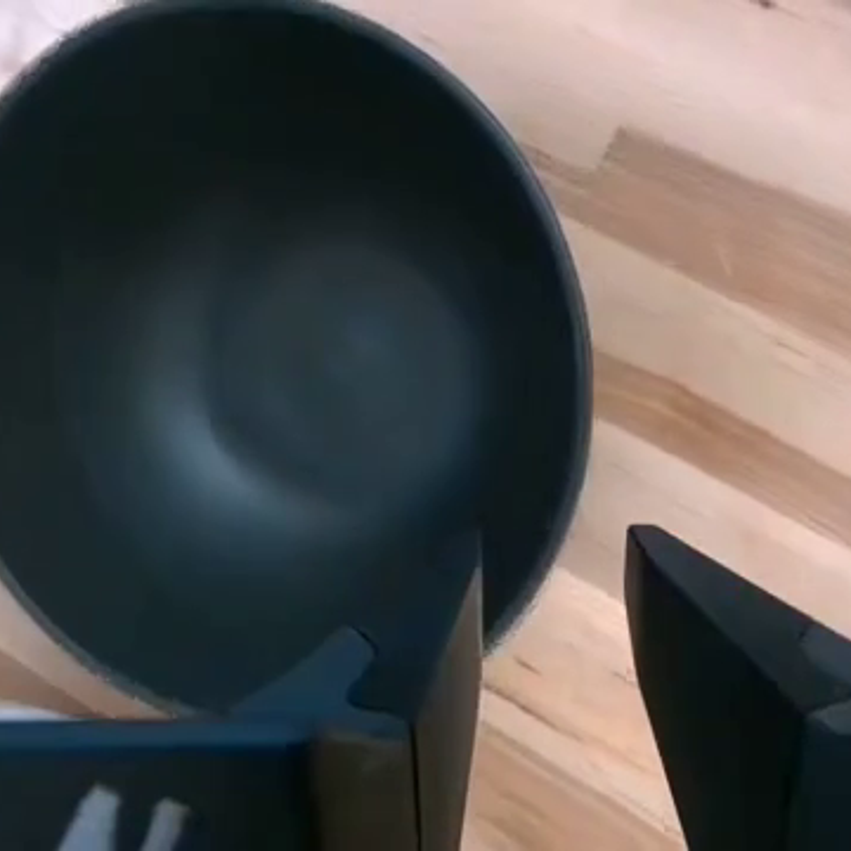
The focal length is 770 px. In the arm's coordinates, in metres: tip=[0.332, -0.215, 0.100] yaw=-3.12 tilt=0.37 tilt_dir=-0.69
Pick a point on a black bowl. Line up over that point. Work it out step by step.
Black bowl: at (251, 355)
Going straight down, the gripper lands at: (636, 452)
Offset right in the image ≈ -0.099 m
Offset up in the image ≈ 0.026 m
Image right, in the arm's axes = (cos(yaw), sin(yaw)) = (cos(-3.12), sin(-3.12)) = (-1.000, -0.022)
Image up, in the arm's axes = (-sin(yaw), cos(yaw)) = (0.022, -1.000)
Move = offset right × image right + offset up × image up = -0.099 × (-1.000, -0.022) + 0.026 × (0.022, -1.000) = (0.100, -0.024) m
New position = tip + move = (0.332, -0.215) + (0.100, -0.024) = (0.432, -0.239) m
Length of the move = √(0.100² + (-0.024)²) = 0.103 m
Lined up before moving (within 0.02 m)? 0.103 ≥ 0.02, so no
